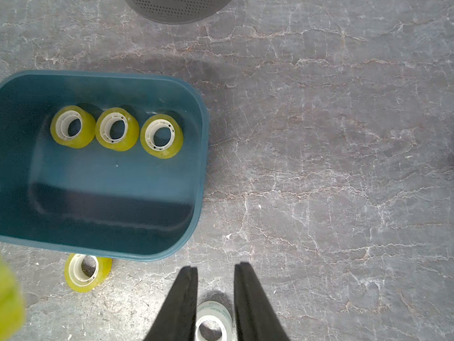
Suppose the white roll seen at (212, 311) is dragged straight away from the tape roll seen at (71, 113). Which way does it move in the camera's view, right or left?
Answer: Right.
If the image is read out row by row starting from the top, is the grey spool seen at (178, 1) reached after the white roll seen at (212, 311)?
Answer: No.
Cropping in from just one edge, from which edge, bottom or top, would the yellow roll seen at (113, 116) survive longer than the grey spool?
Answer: Top.
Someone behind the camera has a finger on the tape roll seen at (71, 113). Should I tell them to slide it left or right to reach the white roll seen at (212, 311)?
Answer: Right.
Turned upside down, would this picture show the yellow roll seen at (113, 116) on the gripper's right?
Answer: Yes.
